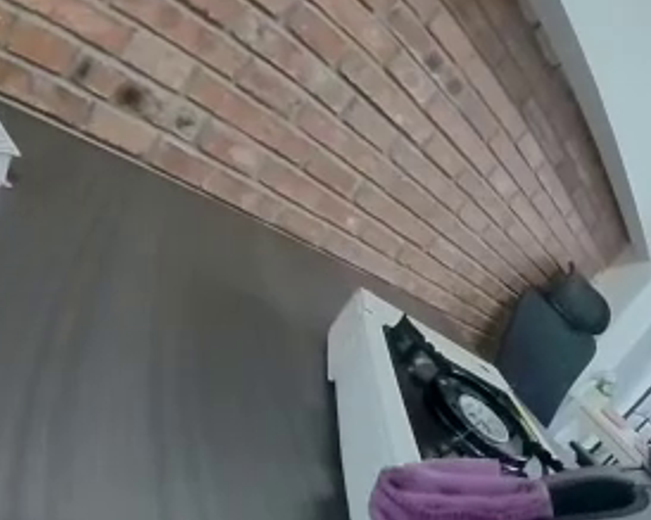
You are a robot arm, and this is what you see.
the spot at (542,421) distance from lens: 108.0 centimeters
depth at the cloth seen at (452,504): 11.8 centimeters
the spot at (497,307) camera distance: 111.1 centimeters
